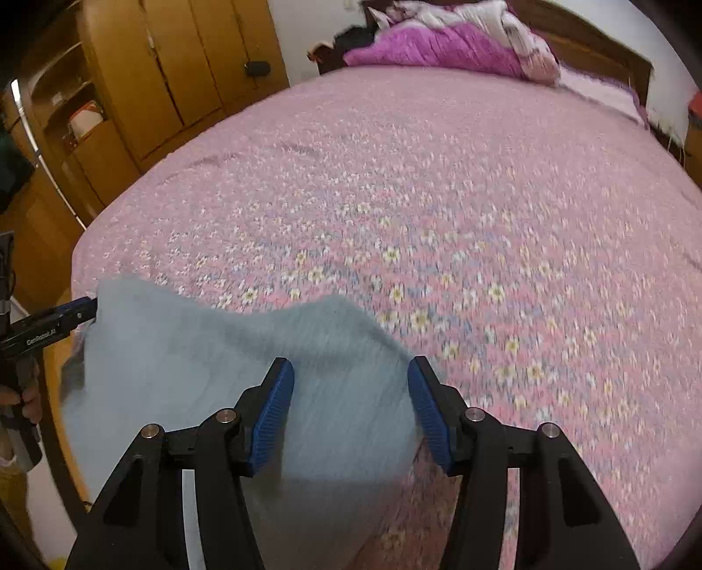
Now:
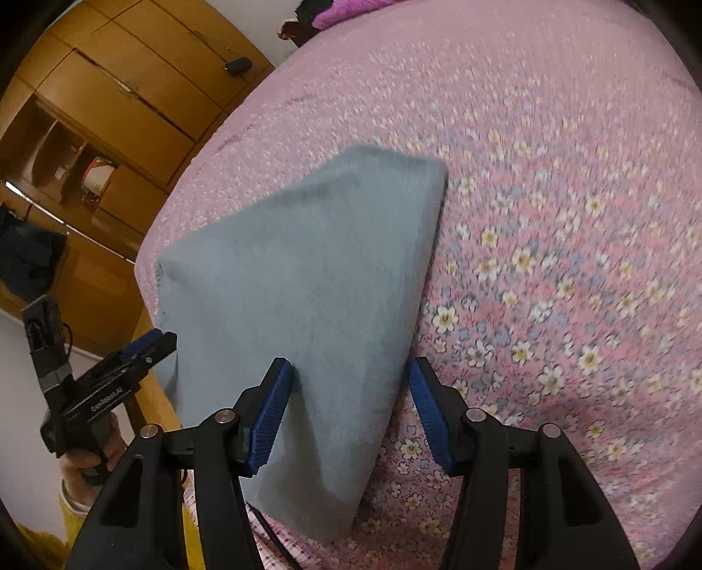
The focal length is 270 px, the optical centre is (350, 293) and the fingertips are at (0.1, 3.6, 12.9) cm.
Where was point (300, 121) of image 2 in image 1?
[289, 182]
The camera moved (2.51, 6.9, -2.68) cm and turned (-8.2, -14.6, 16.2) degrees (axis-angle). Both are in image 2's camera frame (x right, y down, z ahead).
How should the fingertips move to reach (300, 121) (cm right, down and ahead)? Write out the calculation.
Match in image 1: (289, 182)
Lens distortion: too large to triangulate
Depth by eye ≈ 24.8 cm
Right of the camera ≈ -5.4 cm
Down from the camera ≈ -18.9 cm
Offset = (right, down, depth) - fingertips = (-5.4, -18.9, 24.8) - (0.1, 3.6, 12.9) = (-5.5, -22.5, 11.9) cm
Between the fingers? no
